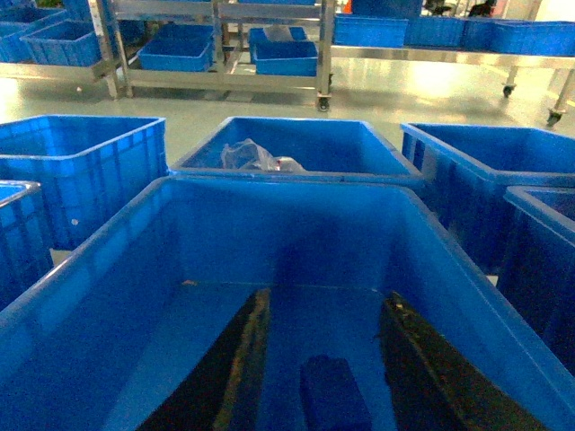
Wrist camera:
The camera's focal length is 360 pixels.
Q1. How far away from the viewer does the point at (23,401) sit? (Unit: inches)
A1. I'd say 8.5 in.

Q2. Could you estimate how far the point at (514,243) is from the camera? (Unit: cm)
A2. I'd estimate 45.2 cm.

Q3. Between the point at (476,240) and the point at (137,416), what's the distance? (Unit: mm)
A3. It's about 487 mm.

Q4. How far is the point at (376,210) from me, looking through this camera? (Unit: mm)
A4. Approximately 468 mm.

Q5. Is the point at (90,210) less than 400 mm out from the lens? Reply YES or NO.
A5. NO

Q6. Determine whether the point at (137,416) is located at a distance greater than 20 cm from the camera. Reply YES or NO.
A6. YES

